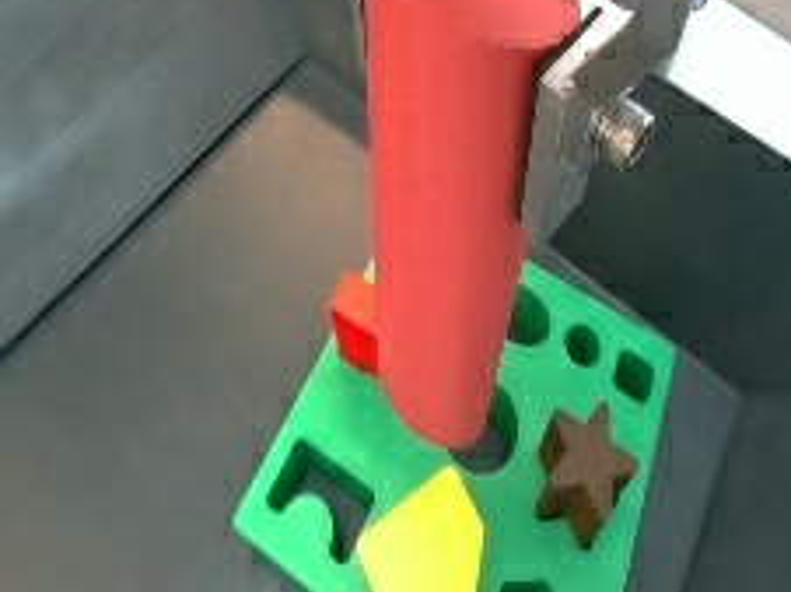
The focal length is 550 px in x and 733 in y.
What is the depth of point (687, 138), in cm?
40.0
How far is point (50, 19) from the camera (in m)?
0.46
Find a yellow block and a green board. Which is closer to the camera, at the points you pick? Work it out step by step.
Yellow block: pixel (421, 562), depth ≈ 28.9 cm
Green board: pixel (568, 352), depth ≈ 43.3 cm
Depths: 28.9 < 43.3
Closer to the camera: yellow block
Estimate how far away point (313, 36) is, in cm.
57.4
